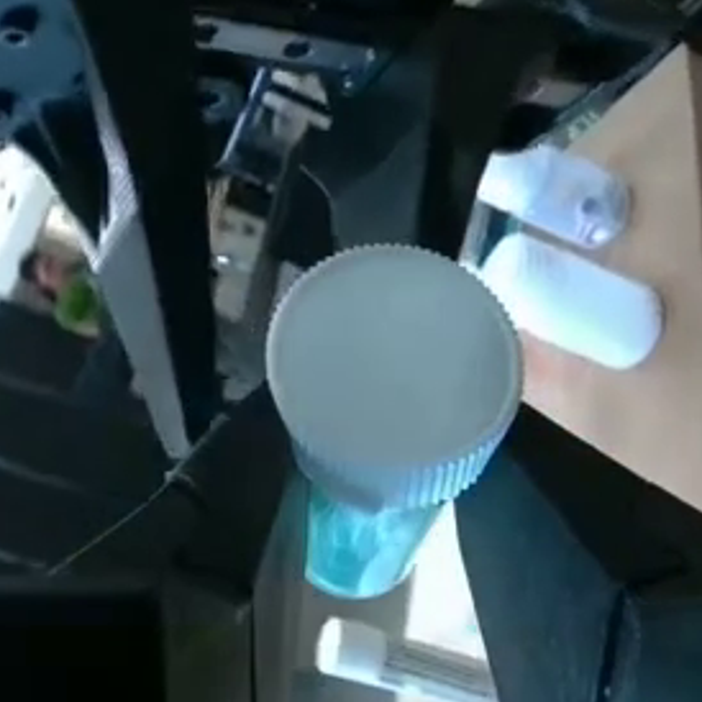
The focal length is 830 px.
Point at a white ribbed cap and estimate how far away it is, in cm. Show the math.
Location: (388, 383)
Edges: (338, 254), (457, 492)
Apparent size = sqrt((457 - 338)**2 + (492 - 254)**2) = 266 px
Actual size ~ 2.8 cm
Distance from the camera = focal length * actual size / apparent size = 830 * 2.8 / 266 = 8.7 cm
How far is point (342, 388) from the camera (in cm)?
8.3
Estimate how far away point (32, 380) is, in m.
3.65
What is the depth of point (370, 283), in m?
0.09
